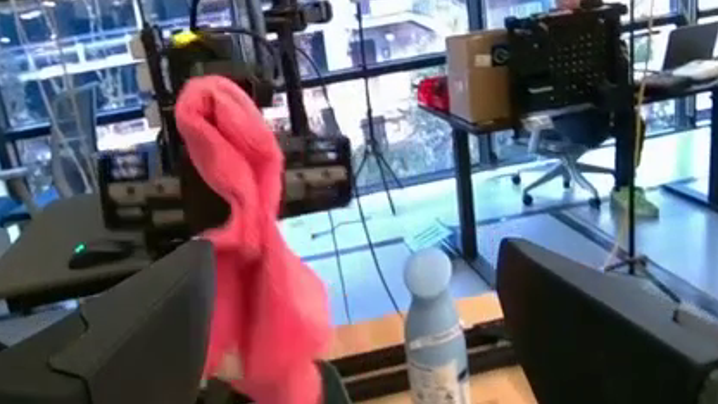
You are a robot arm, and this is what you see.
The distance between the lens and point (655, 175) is 145.3 inches.
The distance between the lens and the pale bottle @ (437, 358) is 21.8 inches.
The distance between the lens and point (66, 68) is 128.1 inches.
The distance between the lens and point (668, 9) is 153.7 inches.
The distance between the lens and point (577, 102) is 92.9 inches.
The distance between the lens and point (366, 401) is 29.2 inches.
